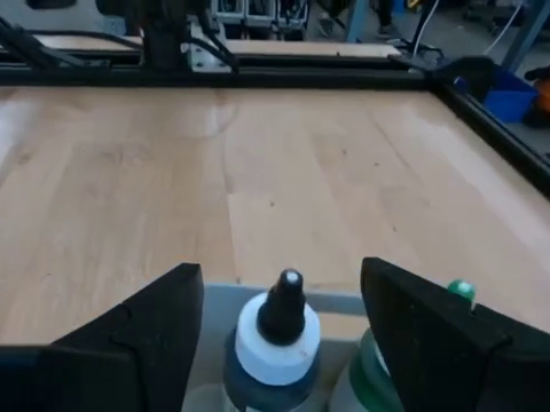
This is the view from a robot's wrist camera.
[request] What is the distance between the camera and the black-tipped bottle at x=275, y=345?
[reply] 0.123 meters
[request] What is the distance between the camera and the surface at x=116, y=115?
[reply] 0.391 meters
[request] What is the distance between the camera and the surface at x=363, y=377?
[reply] 0.137 meters
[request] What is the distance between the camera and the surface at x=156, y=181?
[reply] 0.317 meters
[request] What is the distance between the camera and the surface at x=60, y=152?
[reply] 0.332 meters
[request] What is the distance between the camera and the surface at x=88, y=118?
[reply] 0.381 meters
